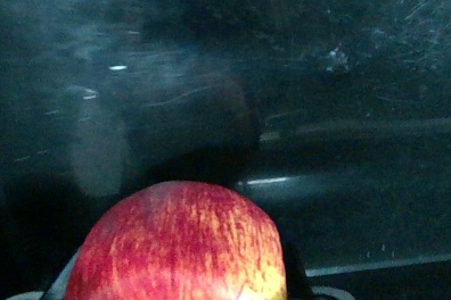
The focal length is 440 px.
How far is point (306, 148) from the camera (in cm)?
18.2
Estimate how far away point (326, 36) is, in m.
0.164
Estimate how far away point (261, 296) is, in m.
0.121
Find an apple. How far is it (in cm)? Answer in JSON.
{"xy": [179, 280], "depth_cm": 11.8}
